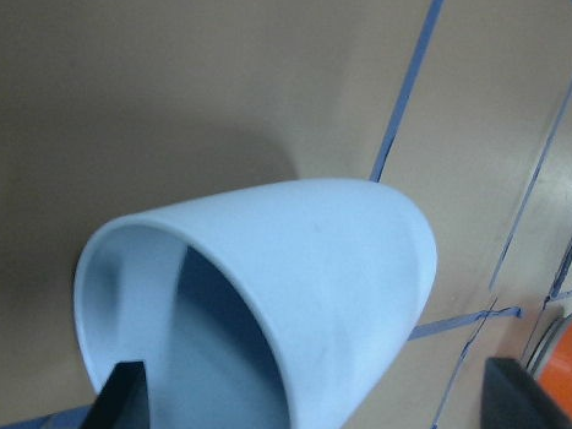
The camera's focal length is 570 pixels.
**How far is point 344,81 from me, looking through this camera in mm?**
around 226mm

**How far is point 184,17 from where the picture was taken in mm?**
around 161mm

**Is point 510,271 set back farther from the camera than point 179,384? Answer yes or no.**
yes

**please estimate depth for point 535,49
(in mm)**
around 363mm

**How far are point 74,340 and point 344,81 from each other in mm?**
around 137mm

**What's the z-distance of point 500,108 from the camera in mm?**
around 353mm

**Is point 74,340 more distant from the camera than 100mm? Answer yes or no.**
yes

